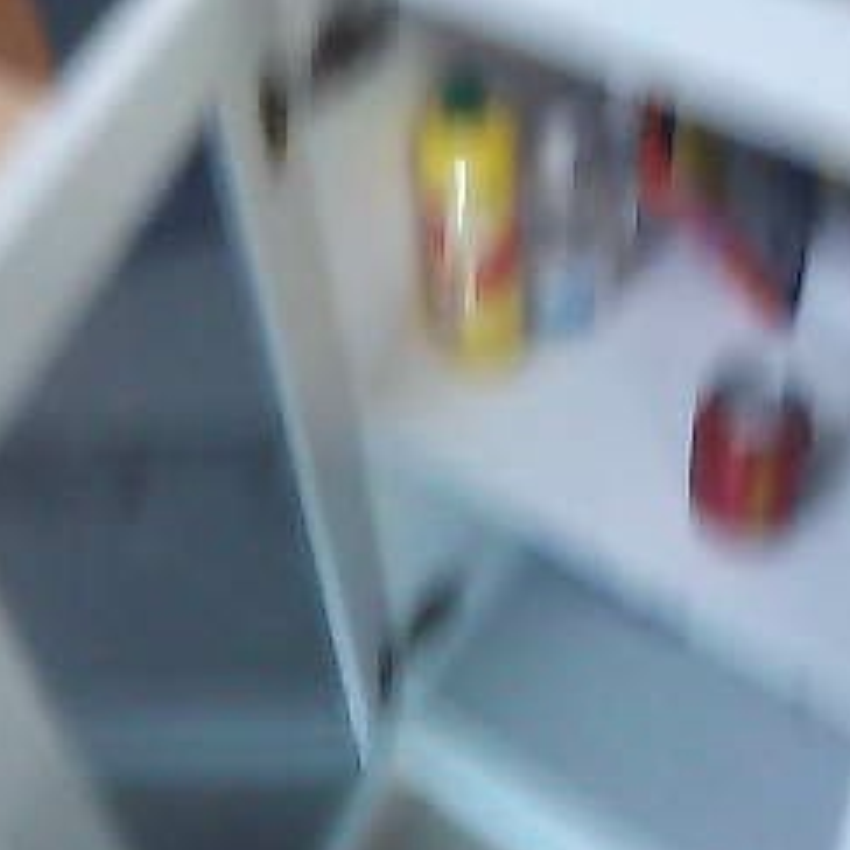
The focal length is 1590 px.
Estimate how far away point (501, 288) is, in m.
1.01
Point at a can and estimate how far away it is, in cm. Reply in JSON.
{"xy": [757, 425], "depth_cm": 87.7}
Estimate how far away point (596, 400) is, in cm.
101.6
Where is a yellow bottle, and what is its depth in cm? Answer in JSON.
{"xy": [466, 134], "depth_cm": 92.3}
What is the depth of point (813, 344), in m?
1.03
